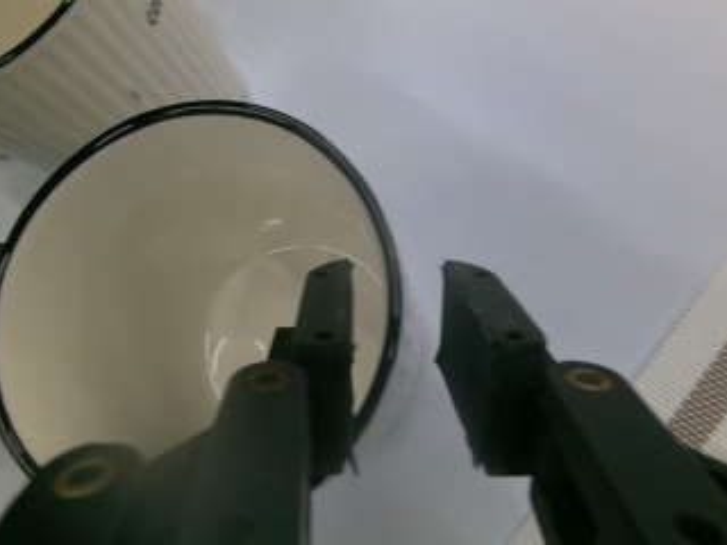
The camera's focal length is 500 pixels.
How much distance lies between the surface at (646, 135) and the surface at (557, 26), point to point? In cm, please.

About 5.9 centimeters apart.

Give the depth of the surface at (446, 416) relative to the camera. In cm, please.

17.3 centimeters or so.

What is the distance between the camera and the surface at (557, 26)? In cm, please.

It's roughly 20.3 centimeters from the lens.

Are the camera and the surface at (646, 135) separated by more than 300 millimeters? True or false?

false

